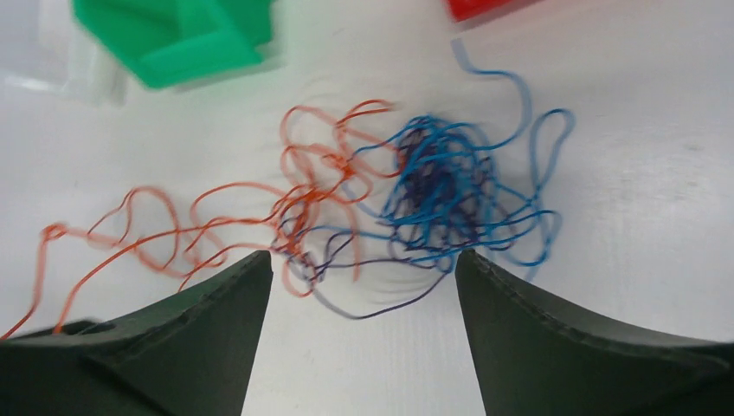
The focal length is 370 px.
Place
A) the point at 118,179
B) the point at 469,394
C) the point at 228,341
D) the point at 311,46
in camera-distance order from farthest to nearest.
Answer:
the point at 118,179
the point at 311,46
the point at 469,394
the point at 228,341

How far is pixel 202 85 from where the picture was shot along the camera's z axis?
1.068 ft

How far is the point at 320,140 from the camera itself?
0.277 metres

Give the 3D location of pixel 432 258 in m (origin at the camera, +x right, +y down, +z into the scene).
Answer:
(0.046, 0.033, 0.247)

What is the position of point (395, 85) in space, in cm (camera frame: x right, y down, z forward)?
(2.1, -8.2, 24.7)

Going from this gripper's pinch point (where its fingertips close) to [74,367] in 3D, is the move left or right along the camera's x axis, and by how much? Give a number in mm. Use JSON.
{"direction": "left", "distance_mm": 37}

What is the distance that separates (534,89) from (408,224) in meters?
0.109

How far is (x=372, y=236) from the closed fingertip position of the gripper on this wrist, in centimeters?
11.6

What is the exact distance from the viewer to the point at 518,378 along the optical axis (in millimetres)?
89

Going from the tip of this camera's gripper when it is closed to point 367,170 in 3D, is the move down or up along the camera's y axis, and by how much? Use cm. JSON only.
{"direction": "up", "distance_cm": 4.5}

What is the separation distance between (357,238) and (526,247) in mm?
114

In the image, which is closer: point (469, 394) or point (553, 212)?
point (553, 212)

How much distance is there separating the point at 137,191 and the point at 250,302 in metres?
0.327

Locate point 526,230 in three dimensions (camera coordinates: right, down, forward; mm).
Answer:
(97, 13, 219)

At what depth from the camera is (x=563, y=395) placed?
0.068 metres

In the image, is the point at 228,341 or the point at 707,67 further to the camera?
the point at 707,67

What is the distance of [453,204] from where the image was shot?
0.762 feet

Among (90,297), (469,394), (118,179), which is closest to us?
(469,394)

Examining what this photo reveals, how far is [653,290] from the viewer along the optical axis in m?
0.194

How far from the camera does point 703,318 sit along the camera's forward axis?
0.186 meters

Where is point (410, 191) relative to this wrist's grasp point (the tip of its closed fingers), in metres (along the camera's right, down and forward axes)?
(0.033, -0.029, 0.096)

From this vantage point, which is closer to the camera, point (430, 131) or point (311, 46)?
point (430, 131)

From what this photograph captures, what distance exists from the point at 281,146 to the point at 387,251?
11.7 centimetres

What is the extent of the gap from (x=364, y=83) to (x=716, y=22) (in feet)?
0.606

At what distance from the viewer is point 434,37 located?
0.232m

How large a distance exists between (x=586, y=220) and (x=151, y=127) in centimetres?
37.3

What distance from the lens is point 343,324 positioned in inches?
11.16
